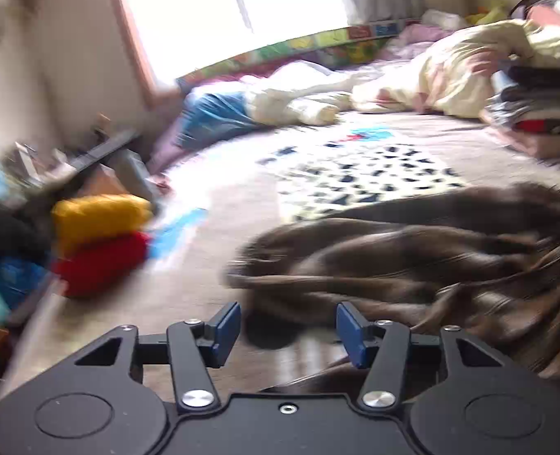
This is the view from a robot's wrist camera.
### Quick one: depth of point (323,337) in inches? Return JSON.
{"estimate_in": 9.7}

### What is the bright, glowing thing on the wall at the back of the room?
A window

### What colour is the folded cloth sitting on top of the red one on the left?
Yellow

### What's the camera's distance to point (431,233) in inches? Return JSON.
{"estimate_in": 10.7}

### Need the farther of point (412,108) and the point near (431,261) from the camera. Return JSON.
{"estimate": "point (412,108)"}

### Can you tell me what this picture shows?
A black gripper is held over a bed with a rumpled brown cloth on it, with folded clothes, bedding and a bright window behind.

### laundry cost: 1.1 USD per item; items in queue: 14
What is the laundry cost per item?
The laundry cost is 1.1 USD per item.

